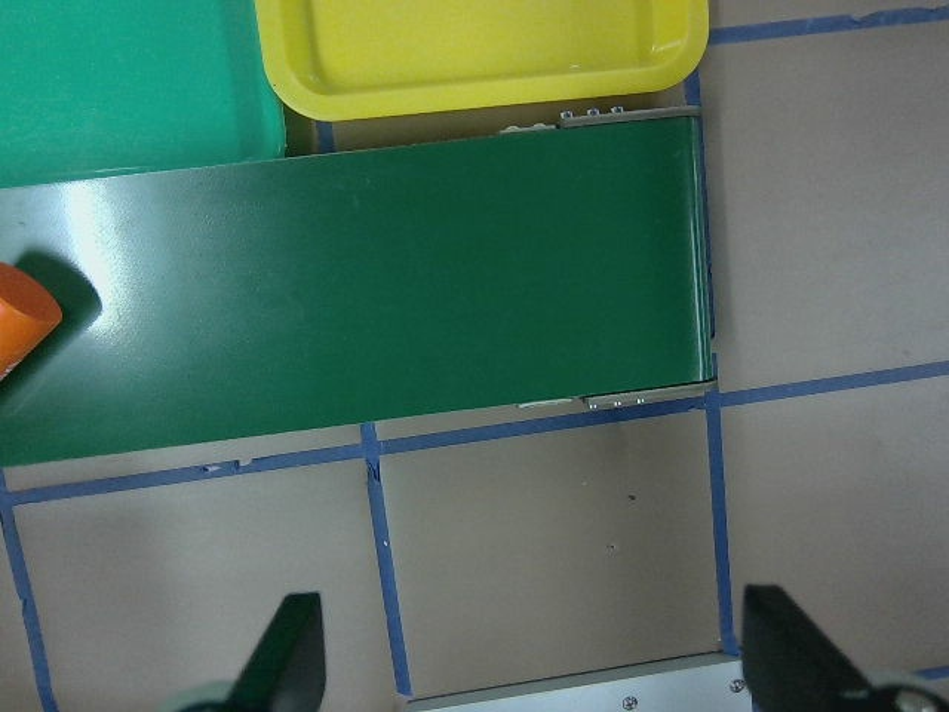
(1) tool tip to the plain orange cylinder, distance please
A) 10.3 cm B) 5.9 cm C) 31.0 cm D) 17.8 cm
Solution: C) 31.0 cm
